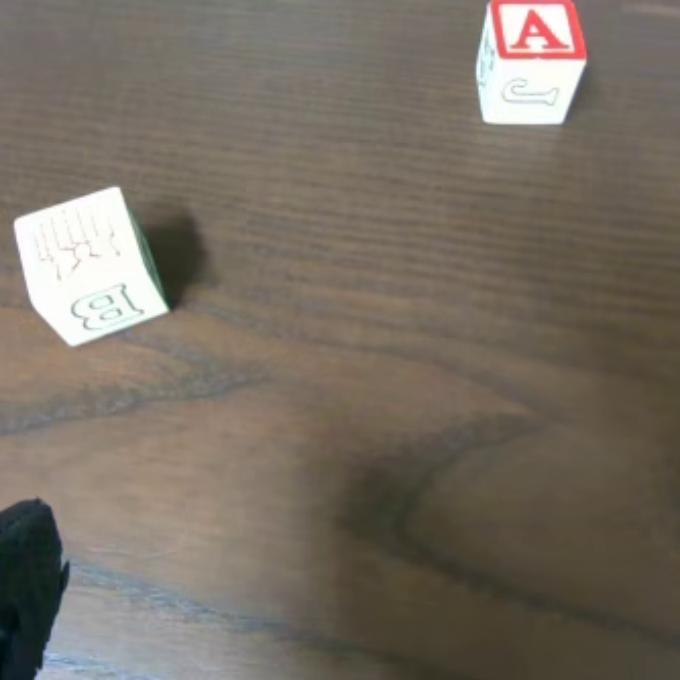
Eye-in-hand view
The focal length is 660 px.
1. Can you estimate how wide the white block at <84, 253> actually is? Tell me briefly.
33 mm wide.
